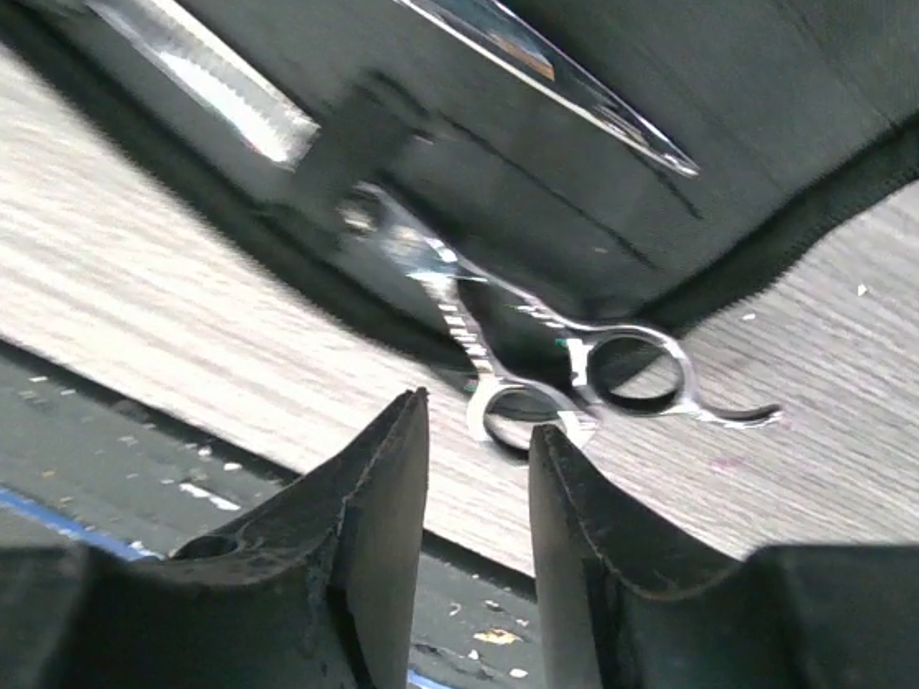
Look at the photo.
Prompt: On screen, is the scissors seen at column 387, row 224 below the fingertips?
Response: no

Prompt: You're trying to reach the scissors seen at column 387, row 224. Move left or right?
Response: left

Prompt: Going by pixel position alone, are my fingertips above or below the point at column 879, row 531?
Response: above

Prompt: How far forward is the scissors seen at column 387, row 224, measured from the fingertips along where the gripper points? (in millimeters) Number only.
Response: 38

